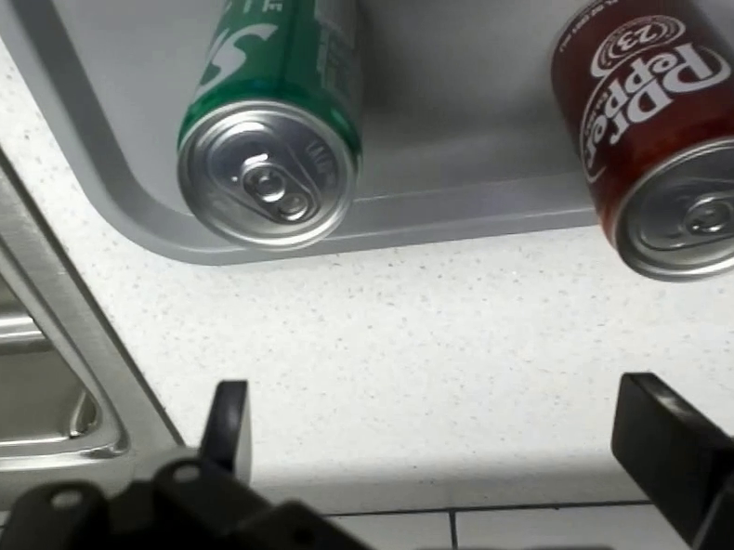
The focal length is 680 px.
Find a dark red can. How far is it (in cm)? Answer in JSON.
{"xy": [672, 122], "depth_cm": 19.6}
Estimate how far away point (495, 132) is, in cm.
30.1
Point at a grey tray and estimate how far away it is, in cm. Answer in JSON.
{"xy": [447, 131], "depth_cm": 30.2}
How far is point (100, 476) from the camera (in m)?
0.538
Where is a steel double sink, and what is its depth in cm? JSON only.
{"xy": [21, 251], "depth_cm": 37.5}
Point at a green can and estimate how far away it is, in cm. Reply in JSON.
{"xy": [272, 150], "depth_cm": 19.3}
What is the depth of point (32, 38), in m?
0.269
